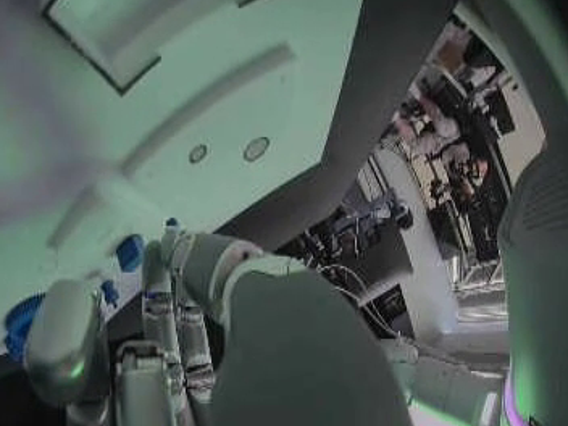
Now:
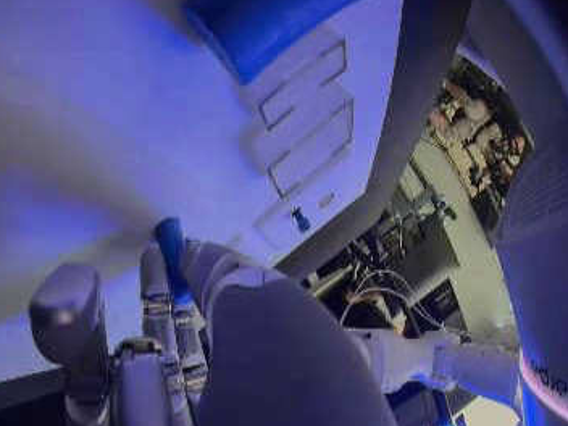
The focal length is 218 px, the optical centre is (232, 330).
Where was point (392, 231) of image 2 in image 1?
[348, 229]
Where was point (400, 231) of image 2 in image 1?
[356, 231]
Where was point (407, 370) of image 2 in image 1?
hidden
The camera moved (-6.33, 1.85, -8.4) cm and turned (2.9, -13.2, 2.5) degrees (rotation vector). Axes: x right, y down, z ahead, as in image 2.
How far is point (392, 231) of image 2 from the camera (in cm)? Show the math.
In image 1: (348, 229)
Lens distortion: too large to triangulate
Depth by eye: about 118.7 cm
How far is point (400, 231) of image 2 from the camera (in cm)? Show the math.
In image 1: (356, 231)
Lens distortion: too large to triangulate
Depth by eye: about 116.6 cm
